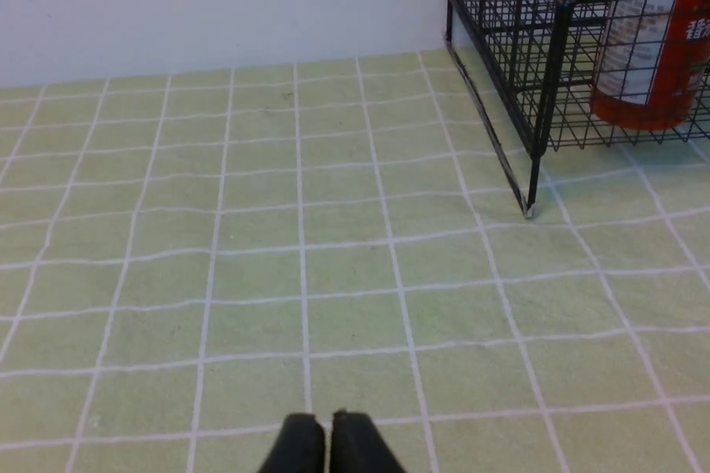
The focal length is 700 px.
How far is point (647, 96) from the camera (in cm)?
38.0
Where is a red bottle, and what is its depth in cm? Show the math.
Location: (660, 32)
Edge pixels: (602, 44), (702, 71)
Size in the image = sqrt((702 - 602)**2 + (71 - 44)**2) = 104 px
Actual size ~ 5.2 cm
Depth = focal length * actual size / size in the image = 700 * 5.2 / 104 = 35.0 cm
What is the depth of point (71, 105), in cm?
52.4
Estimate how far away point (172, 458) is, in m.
0.287
